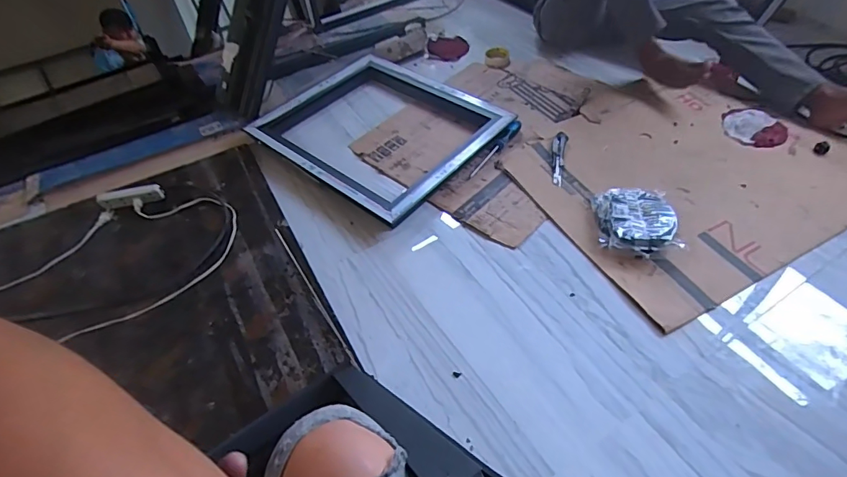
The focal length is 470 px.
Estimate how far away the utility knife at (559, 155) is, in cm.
124.2
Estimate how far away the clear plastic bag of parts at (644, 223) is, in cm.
107.4
